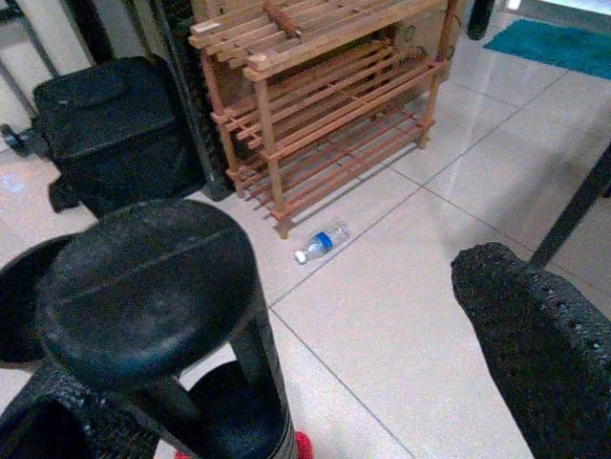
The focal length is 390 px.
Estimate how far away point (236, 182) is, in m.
1.014
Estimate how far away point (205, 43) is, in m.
0.747
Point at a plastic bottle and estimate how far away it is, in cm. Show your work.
Pixel: (336, 234)
Endpoints: (296, 259), (347, 227)
Size in pixels = sqrt((347 - 296)^2 + (259 - 227)^2) = 60 px
Physical size: about 15.1 cm
Distance from the camera = focal length * physical size / size in pixels = 390 * 15.1 / 60 = 98.2 cm
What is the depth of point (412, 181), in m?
1.041
